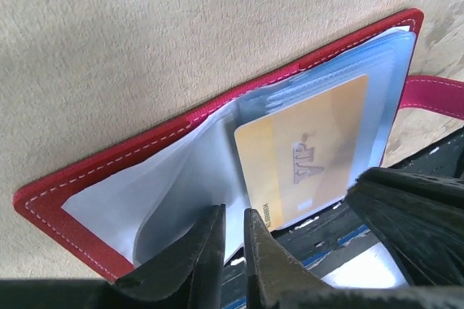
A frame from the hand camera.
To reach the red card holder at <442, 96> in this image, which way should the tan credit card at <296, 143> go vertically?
up

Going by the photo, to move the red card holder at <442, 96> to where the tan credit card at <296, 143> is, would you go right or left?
left

